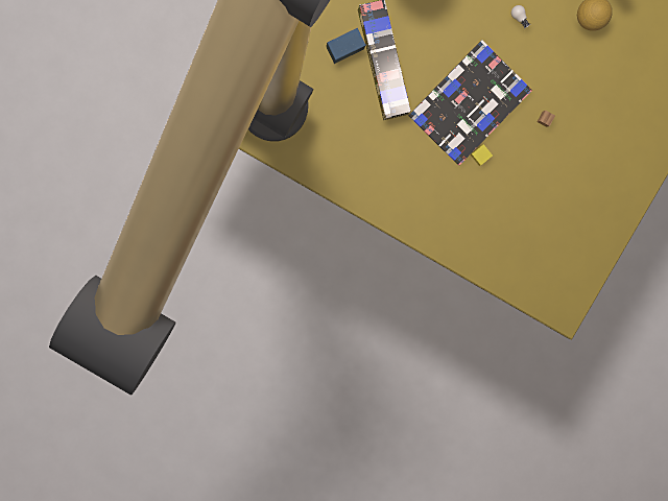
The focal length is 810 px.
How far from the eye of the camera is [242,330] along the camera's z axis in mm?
2038

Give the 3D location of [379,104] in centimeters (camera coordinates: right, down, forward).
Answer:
(7.8, -25.1, 139.4)

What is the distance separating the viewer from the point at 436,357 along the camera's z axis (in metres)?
2.07

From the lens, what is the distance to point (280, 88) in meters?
1.03

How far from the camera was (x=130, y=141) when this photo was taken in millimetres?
2001

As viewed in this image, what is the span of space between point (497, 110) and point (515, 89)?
1.85 inches

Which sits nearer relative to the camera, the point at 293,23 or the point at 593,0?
the point at 293,23

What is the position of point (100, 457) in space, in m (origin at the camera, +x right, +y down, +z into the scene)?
(-0.591, 0.525, 2.029)

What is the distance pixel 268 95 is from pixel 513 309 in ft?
3.91

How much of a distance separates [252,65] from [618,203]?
0.95 meters

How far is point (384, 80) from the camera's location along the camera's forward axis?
53.48 inches

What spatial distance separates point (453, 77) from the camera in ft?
4.57

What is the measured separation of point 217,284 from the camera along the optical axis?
2029 millimetres

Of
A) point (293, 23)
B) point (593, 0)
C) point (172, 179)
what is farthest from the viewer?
point (593, 0)

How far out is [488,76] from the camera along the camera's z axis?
1395 mm

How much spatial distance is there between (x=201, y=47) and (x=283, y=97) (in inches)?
17.15

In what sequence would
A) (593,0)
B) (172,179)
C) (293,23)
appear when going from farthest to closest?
(593,0) > (172,179) > (293,23)

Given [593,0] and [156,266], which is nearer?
[156,266]

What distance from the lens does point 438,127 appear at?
1393 millimetres

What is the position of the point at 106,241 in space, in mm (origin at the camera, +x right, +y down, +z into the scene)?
(-569, -22, 2007)

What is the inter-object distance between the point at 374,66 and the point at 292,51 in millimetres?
518

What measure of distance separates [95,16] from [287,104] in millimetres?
1025
